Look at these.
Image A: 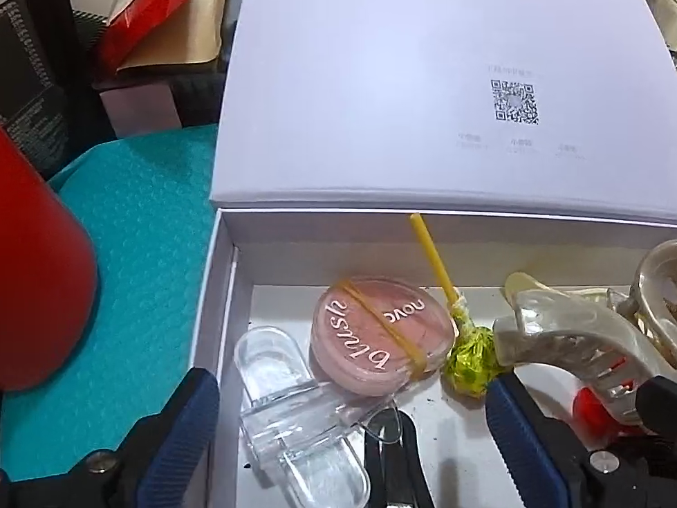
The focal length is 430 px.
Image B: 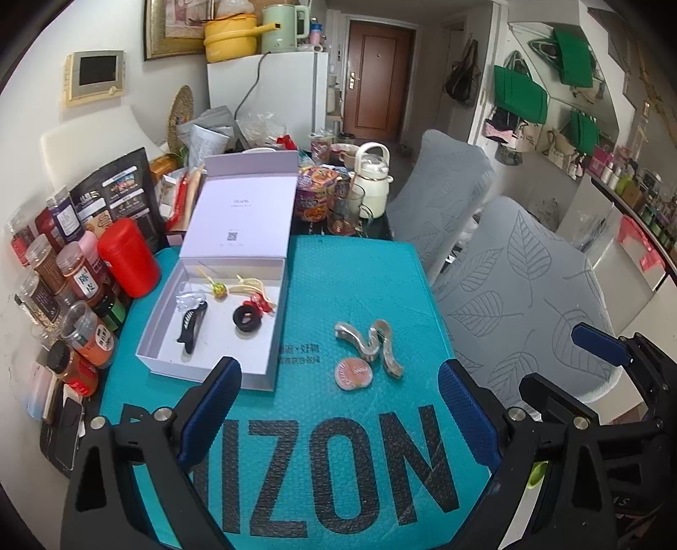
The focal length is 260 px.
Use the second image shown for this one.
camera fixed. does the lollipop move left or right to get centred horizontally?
right
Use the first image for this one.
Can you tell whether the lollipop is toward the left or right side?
right
